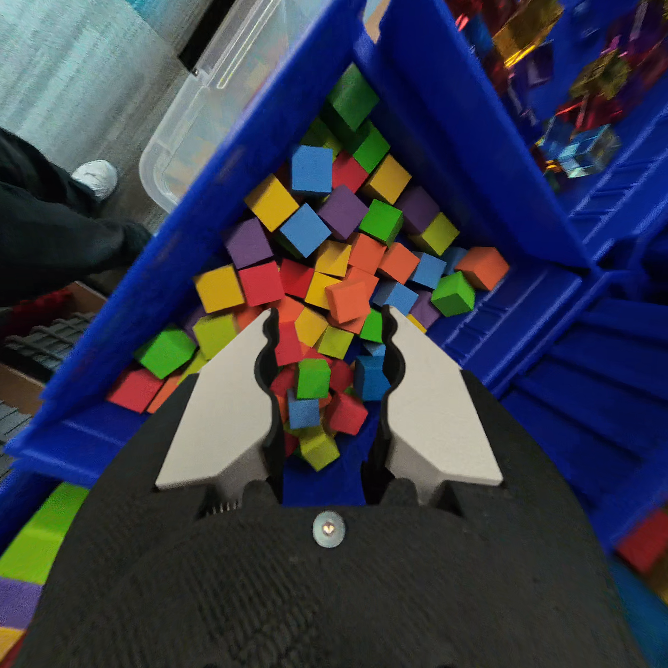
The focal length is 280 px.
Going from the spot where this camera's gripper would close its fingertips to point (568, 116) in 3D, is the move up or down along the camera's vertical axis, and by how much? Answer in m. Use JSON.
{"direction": "up", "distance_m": 0.174}

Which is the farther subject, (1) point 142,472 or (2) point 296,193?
(2) point 296,193

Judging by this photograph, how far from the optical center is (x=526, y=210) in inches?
7.28

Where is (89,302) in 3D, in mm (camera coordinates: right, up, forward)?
(-994, 129, 1140)

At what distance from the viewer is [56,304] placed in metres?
1.049

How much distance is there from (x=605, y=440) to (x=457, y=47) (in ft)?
0.696

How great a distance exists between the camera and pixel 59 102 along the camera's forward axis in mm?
1008

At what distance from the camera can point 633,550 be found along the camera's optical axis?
0.137m

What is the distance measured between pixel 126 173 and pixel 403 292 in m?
1.376

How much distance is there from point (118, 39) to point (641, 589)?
1703 millimetres

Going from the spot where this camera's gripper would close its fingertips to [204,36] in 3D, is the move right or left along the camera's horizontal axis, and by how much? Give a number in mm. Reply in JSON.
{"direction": "left", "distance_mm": 134}

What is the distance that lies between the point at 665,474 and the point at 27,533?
1.126ft

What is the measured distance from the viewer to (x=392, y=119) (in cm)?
18.5

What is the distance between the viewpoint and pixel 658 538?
0.134 metres

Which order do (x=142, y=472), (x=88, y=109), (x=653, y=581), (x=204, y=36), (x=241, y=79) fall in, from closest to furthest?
(x=142, y=472) < (x=653, y=581) < (x=204, y=36) < (x=241, y=79) < (x=88, y=109)

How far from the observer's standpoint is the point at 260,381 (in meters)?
0.090

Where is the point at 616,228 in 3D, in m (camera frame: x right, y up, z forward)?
(0.198, 0.074, 0.196)

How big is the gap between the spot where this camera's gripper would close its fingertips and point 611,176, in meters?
0.257

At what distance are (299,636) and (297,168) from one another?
0.198 meters

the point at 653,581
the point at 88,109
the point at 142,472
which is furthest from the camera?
the point at 88,109

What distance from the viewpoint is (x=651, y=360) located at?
0.157 m

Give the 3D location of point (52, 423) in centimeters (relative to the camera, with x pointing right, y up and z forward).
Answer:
(-15.8, -5.0, 15.7)

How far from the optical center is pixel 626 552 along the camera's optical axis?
0.138m

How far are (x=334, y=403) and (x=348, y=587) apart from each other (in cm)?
20.9

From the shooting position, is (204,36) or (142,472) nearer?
(142,472)

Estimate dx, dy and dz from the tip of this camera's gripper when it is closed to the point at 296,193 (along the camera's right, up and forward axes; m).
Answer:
(-0.023, 0.080, 0.032)
